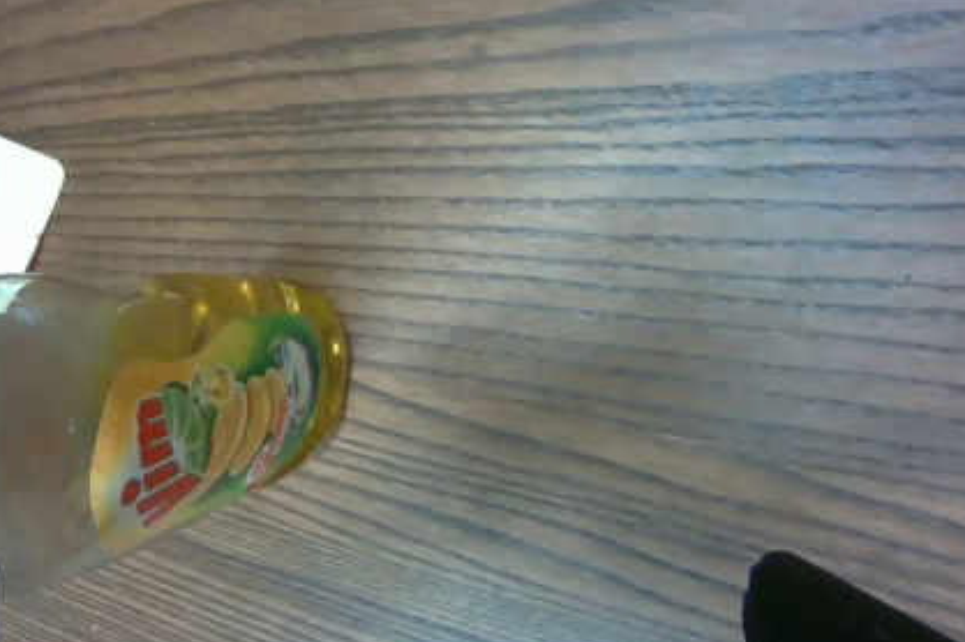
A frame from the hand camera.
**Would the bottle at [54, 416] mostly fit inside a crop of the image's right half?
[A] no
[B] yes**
[A]

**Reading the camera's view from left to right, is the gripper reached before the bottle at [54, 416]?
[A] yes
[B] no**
[B]

